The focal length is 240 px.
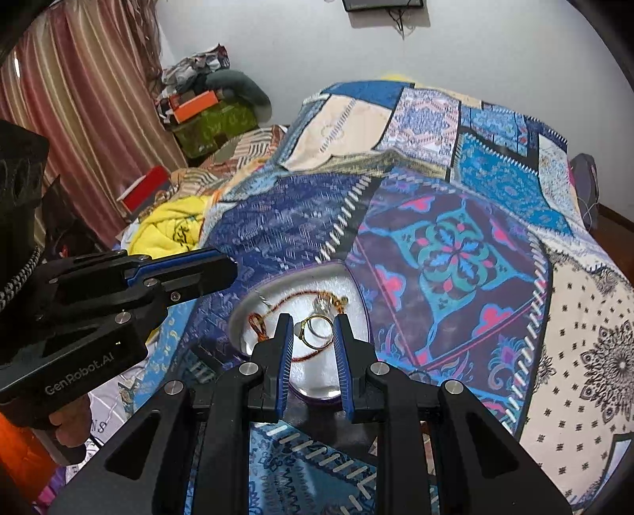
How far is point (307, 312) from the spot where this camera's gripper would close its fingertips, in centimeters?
4.2

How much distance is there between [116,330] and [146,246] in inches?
18.60

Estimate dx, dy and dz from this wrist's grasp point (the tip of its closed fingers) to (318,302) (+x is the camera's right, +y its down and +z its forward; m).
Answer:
(0.006, -0.007, 0.045)

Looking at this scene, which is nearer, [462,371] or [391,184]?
[462,371]

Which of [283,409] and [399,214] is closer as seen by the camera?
[283,409]

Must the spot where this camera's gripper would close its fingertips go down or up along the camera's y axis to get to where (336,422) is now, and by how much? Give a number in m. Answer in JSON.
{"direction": "down", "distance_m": 0.071}

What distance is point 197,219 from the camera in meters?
0.474

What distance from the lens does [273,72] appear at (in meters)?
1.239

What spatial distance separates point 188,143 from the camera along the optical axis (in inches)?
56.27

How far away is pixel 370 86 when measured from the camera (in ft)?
1.803

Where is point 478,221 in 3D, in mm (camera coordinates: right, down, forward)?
(167, -40, 197)

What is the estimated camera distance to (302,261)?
226mm

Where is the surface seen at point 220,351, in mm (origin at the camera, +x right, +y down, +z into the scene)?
(-73, 74, 183)

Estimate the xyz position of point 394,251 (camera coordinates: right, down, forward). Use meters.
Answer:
(0.075, -0.009, 0.205)

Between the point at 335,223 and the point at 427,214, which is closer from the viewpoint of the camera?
the point at 427,214

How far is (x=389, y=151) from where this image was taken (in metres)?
0.382

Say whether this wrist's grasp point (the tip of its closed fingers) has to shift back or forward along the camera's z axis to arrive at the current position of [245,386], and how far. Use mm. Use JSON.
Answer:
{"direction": "back", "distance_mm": 60}

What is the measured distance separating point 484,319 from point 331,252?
0.490 ft

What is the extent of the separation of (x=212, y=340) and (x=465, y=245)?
0.771ft

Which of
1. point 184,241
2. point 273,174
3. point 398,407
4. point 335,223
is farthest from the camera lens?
point 184,241

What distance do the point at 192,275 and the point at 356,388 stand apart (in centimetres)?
9.2

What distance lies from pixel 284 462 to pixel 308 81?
166.1cm

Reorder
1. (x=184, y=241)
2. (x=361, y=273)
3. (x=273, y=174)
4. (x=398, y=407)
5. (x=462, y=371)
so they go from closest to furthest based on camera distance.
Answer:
(x=398, y=407) < (x=462, y=371) < (x=361, y=273) < (x=273, y=174) < (x=184, y=241)

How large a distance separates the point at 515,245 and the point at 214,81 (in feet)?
5.453

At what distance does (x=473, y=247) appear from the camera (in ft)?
0.594

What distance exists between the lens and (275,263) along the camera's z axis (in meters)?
0.232

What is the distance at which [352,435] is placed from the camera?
0.130 m
